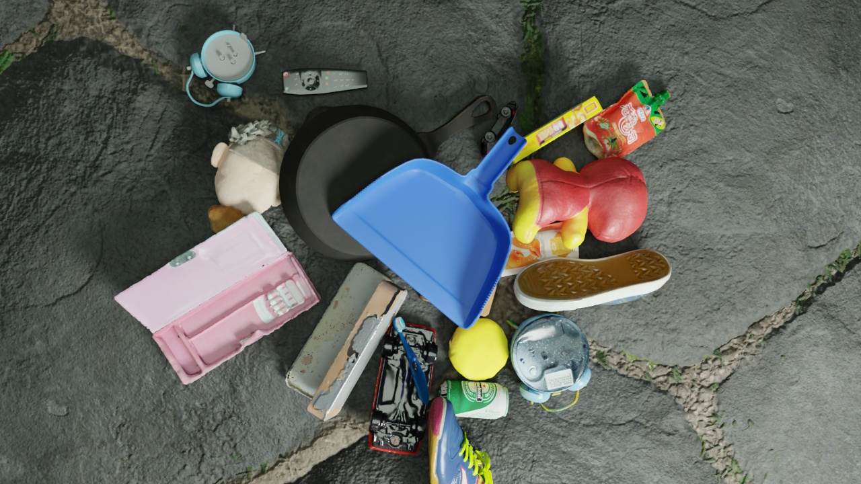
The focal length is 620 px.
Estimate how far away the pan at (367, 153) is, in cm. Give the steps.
Edge pixels: (482, 95), (341, 259)
Physical size parallel to the image plane ≈ 31.3 cm
Size in pixels = √((482 - 341)² + (259 - 95)²) = 216 px
Depth = focal length · physical size / size in pixels = 620 · 31.3 / 216 = 89.8 cm
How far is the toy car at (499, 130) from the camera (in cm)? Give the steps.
Edge pixels: (515, 102), (481, 154)
Physical size parallel to the image plane ≈ 9.3 cm
Size in pixels = √((515 - 481)² + (154 - 102)²) = 62 px
Depth = focal length · physical size / size in pixels = 620 · 9.3 / 62 = 93.0 cm
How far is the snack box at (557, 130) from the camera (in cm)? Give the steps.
Edge pixels: (513, 159), (601, 106)
Physical size parallel to the image plane ≈ 15.4 cm
Size in pixels = √((601 - 513)² + (159 - 106)²) = 103 px
Depth = focal length · physical size / size in pixels = 620 · 15.4 / 103 = 92.7 cm
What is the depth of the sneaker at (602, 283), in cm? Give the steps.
Edge pixels: (514, 289), (671, 272)
Physical size parallel to the image plane ≈ 23.7 cm
Size in pixels = √((671 - 514)² + (289 - 272)²) = 158 px
Depth = focal length · physical size / size in pixels = 620 · 23.7 / 158 = 93.0 cm
